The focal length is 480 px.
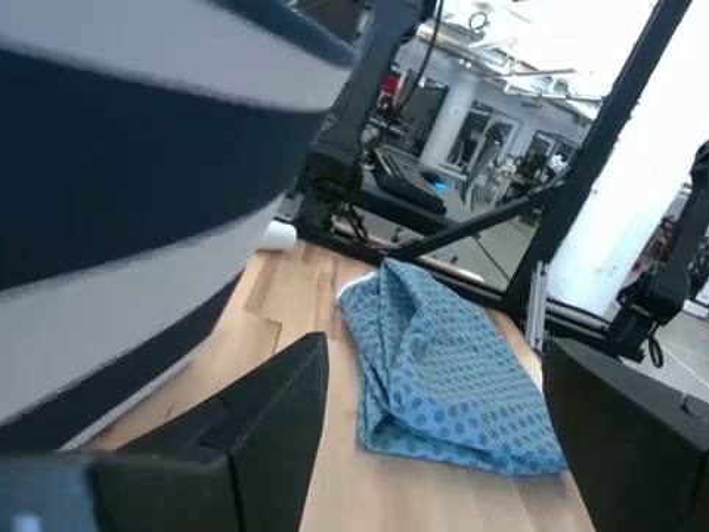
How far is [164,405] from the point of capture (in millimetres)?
364

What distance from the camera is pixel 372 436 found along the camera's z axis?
40.7 cm

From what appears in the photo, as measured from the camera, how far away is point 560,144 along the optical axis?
473.4 centimetres

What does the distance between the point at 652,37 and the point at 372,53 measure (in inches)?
16.87

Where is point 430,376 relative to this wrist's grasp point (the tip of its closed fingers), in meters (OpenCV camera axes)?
(0.056, 0.087, 0.355)

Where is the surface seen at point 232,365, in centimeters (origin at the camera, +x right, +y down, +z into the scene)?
(-10.8, 8.9, 43.7)

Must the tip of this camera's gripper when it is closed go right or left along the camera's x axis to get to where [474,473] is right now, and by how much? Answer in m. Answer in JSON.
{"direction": "right", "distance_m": 0.089}

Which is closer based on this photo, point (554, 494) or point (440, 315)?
point (554, 494)

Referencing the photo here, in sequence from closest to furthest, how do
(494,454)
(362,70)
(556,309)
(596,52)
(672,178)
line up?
(494,454), (362,70), (556,309), (672,178), (596,52)

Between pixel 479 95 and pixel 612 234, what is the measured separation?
85.09 inches

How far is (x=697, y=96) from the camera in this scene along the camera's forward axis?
315.9 centimetres

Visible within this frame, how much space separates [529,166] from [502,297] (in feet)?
14.30

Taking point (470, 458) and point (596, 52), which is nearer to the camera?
point (470, 458)

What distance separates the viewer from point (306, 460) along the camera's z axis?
89mm

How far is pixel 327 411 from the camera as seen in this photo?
42.5 centimetres

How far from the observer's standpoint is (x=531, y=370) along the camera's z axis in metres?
0.69

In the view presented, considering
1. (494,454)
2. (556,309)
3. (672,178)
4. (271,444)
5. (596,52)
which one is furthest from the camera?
(596,52)

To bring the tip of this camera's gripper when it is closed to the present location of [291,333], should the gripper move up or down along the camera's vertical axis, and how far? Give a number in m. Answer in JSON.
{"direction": "down", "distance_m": 0.053}

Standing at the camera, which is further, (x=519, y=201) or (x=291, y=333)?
(x=519, y=201)

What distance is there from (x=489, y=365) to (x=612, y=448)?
50.2 cm

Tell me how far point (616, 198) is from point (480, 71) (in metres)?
2.13

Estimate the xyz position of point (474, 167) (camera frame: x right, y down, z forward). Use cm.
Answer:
(126.8, -102.9, 493.7)

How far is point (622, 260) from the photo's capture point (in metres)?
3.53

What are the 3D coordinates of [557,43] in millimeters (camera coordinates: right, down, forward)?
(1978, -2163, 4500)

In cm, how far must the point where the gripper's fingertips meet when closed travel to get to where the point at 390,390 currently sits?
31.7

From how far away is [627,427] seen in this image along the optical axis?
7.0cm
